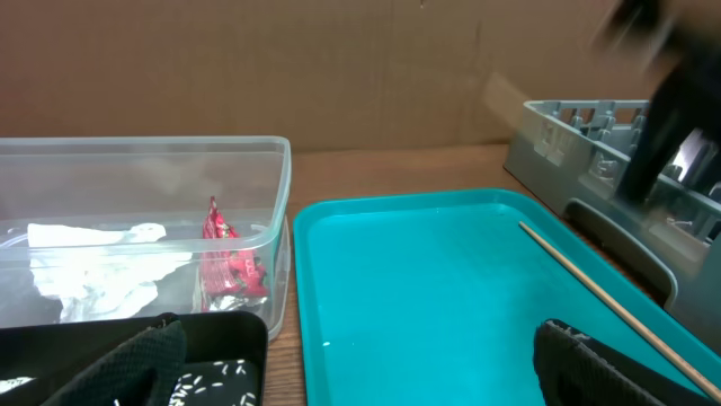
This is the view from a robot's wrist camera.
After a 10 centimetres push forward along its pointing axis, is the end effector still shy of the teal tray at pixel column 432, row 287? yes
Where's the teal tray at pixel column 432, row 287 relative to the claw, left or right? right
